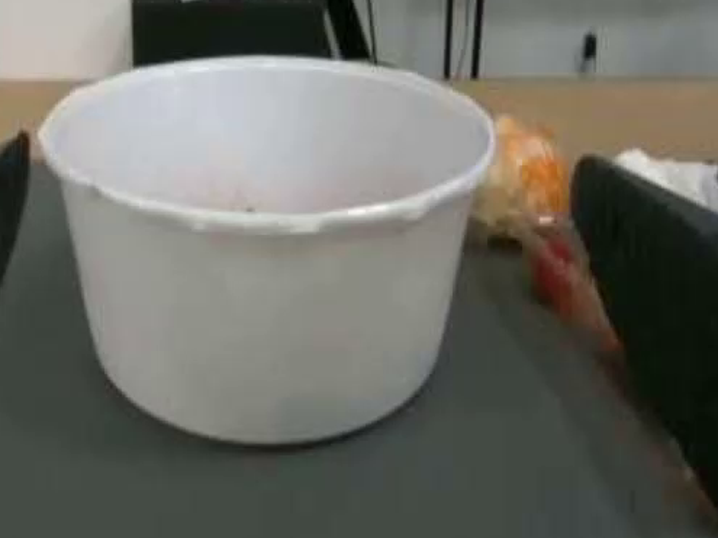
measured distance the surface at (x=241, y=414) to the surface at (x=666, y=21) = 332.3 centimetres.
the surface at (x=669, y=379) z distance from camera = 10.5 centimetres.
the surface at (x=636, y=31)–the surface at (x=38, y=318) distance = 323.5 centimetres.
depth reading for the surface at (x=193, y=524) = 28.5 centimetres.
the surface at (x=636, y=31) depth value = 320.9 centimetres.
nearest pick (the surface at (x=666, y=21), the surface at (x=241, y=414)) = The surface at (x=241, y=414).
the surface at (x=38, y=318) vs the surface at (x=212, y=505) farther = The surface at (x=38, y=318).
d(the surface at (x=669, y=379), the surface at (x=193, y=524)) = 22.0 centimetres.
